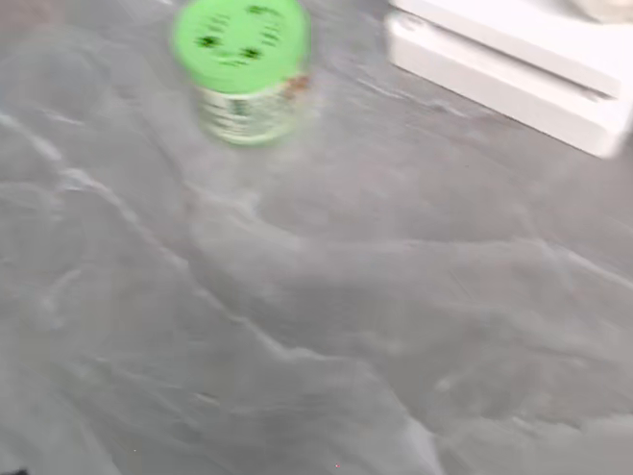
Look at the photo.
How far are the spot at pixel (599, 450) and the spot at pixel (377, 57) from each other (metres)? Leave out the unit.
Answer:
0.225
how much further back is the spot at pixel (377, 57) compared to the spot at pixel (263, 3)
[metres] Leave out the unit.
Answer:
0.051
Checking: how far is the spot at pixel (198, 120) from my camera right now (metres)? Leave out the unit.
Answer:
0.359
